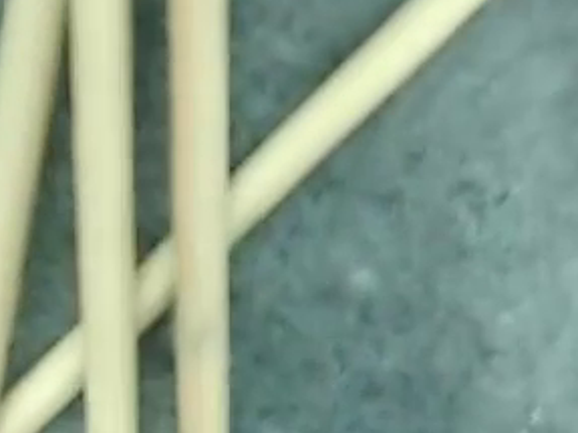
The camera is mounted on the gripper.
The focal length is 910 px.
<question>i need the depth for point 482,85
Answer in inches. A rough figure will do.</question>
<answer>Approximately 4 inches.</answer>
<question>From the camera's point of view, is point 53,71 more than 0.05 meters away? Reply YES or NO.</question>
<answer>YES</answer>
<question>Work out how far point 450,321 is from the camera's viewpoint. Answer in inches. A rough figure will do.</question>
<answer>5 inches.</answer>
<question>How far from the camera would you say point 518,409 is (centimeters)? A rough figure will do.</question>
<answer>It's roughly 12 centimeters from the lens.</answer>
